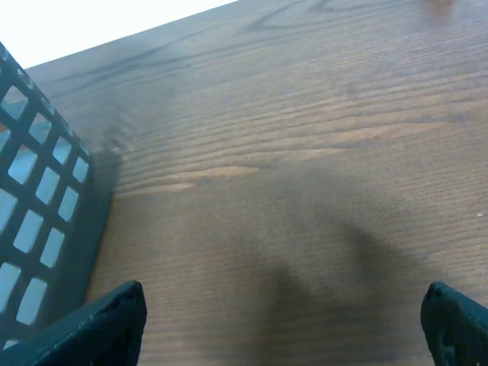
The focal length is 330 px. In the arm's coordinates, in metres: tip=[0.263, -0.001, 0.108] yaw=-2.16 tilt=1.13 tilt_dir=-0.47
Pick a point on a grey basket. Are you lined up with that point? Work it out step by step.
Grey basket: pixel (31, 198)
Where the gripper would land, going straight down: below the image
Offset right in the image ~ -0.171 m
Offset up in the image ~ 0.087 m
Image right, in the arm's axes = (cos(yaw), sin(yaw)) = (cos(-2.16), sin(-2.16)) = (-0.556, -0.831)
Image up, in the arm's axes = (-sin(yaw), cos(yaw)) = (0.831, -0.556)
Move = offset right * image right + offset up * image up = -0.171 * (-0.556, -0.831) + 0.087 * (0.831, -0.556) = (0.167, 0.094) m
Target = tip + move = (0.263, -0.001) + (0.167, 0.094) = (0.430, 0.093) m
Length of the move = sqrt(0.167**2 + 0.094**2) = 0.192 m
Lined up (within 0.02 m)? 0.192 >= 0.02, so no
